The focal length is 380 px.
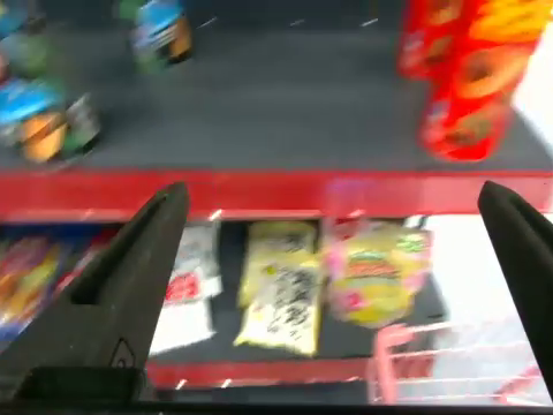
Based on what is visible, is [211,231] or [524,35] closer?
[524,35]

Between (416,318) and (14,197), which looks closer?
(14,197)

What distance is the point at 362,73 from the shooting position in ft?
1.433

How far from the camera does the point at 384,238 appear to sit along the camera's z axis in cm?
56.3

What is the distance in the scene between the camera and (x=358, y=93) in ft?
1.315

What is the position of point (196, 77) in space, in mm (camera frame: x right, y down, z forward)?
(-90, -146, 438)

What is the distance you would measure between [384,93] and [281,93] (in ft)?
0.359

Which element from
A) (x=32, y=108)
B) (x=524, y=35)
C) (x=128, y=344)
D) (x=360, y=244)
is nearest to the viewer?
(x=128, y=344)

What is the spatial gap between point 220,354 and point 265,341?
0.078m

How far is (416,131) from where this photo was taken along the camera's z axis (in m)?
0.346

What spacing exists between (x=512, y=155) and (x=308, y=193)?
0.595 feet

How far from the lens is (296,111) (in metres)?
0.379

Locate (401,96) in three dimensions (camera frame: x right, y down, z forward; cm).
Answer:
(13.3, -11.8, 39.6)

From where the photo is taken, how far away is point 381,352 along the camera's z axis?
0.413 metres

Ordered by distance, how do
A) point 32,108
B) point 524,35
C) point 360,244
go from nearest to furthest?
point 524,35 < point 32,108 < point 360,244

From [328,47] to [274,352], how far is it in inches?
18.67

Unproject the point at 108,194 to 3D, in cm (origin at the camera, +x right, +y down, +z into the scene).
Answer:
(-14.0, -1.1, 32.9)

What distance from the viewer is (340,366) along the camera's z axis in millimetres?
612

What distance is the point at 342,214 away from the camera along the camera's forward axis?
32.8cm

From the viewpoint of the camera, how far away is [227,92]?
1.345ft

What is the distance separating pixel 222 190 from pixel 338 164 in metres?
0.099

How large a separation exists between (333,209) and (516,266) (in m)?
0.222

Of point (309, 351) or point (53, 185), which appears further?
point (309, 351)
